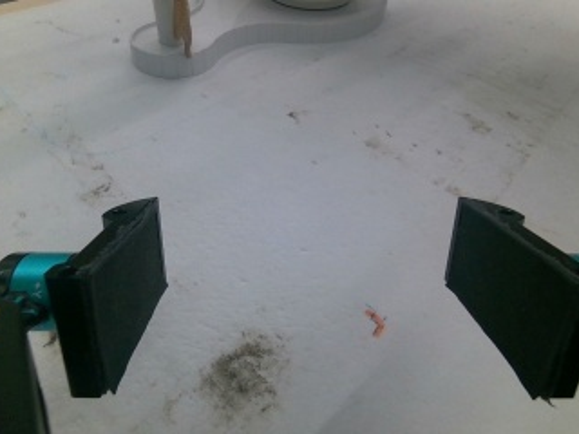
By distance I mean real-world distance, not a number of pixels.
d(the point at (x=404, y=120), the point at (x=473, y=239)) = 16.5cm.
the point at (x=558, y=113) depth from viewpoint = 27.1cm.
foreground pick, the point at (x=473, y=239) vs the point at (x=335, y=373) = The point at (x=473, y=239).
